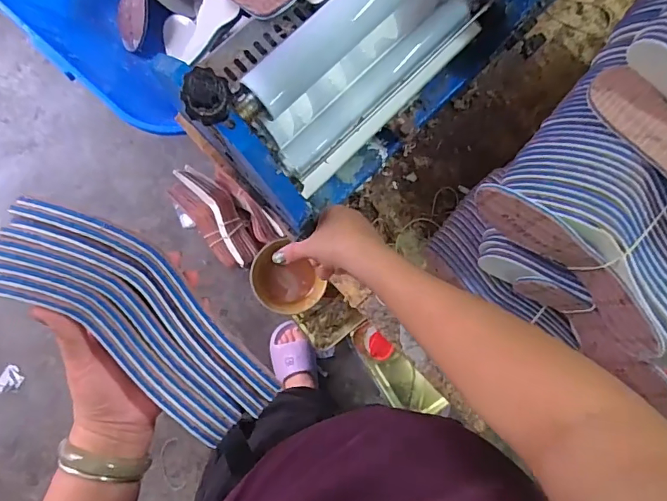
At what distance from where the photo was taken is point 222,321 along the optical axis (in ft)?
4.180

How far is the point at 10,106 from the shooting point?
132.2 centimetres

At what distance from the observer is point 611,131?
17.21 inches

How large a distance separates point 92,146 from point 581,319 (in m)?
1.280

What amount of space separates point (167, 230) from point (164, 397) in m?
1.092

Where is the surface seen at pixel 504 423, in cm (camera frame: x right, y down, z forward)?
(12.0, 12.1, 32.7)

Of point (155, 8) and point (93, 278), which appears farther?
point (155, 8)

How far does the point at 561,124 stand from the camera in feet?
1.505

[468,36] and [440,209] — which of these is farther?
[440,209]

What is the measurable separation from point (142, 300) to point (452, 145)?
482mm

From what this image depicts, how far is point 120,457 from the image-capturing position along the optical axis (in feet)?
1.199

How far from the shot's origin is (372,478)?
0.265 metres

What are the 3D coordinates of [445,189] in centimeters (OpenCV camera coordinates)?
(15.6, -8.5, 65.1)

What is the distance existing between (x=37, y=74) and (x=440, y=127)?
124.5 cm

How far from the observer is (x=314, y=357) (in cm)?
127.8

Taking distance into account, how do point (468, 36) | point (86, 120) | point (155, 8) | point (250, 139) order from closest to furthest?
point (250, 139) < point (468, 36) < point (155, 8) < point (86, 120)

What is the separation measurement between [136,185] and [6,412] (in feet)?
2.324

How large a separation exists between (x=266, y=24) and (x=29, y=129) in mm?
1118

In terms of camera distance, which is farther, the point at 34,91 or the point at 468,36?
the point at 34,91

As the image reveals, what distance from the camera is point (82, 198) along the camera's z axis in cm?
129.6

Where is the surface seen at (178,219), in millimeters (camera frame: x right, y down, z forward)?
(-447, -90, 1342)

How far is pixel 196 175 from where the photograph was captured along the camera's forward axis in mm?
1082

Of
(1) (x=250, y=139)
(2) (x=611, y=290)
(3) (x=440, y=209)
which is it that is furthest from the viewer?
(3) (x=440, y=209)
